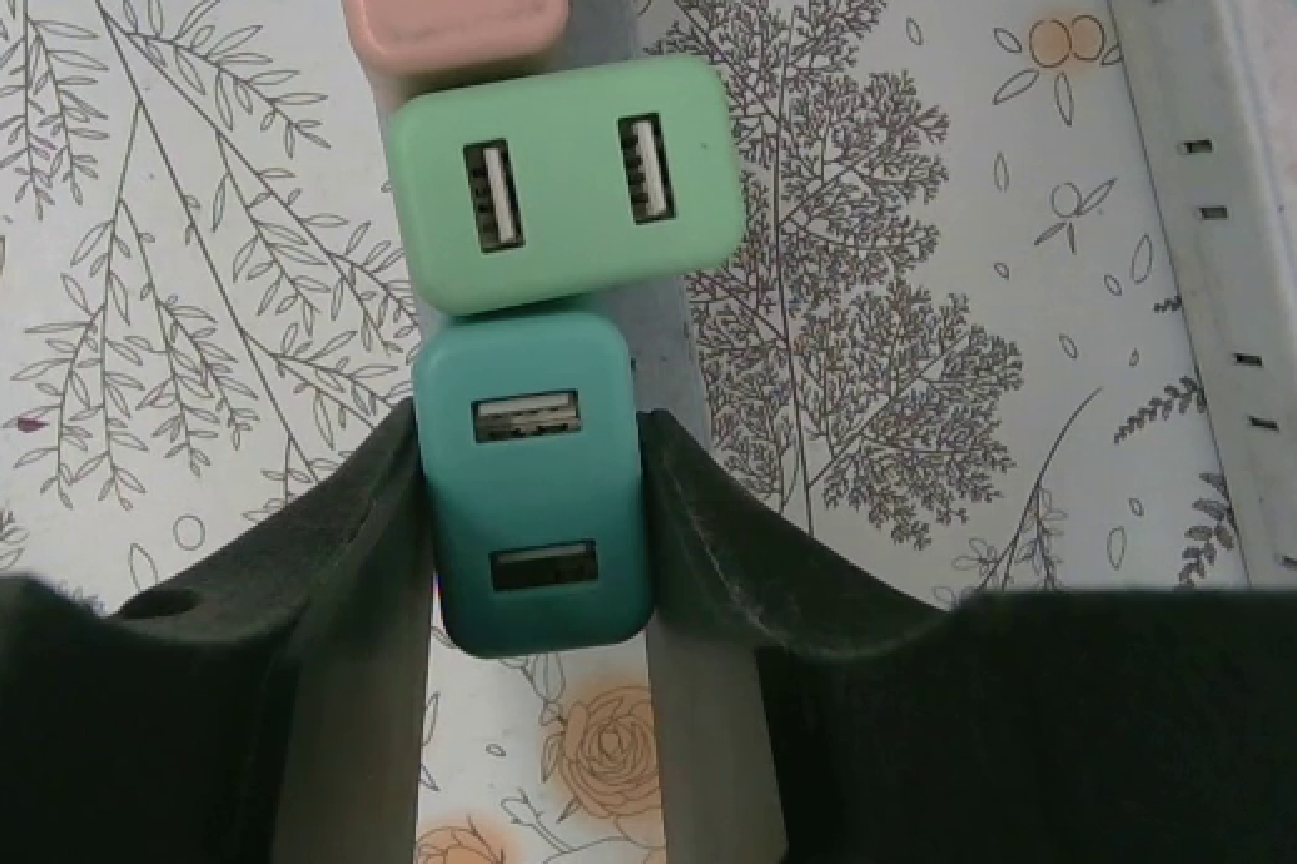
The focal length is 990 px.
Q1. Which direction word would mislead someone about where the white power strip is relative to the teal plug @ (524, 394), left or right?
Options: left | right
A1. left

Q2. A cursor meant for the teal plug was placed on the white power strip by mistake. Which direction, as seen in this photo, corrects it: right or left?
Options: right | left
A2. left

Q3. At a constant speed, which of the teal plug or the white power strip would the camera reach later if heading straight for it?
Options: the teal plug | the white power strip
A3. the white power strip

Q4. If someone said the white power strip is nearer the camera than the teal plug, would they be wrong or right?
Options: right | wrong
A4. wrong

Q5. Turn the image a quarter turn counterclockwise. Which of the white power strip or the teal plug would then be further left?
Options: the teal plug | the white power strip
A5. the white power strip

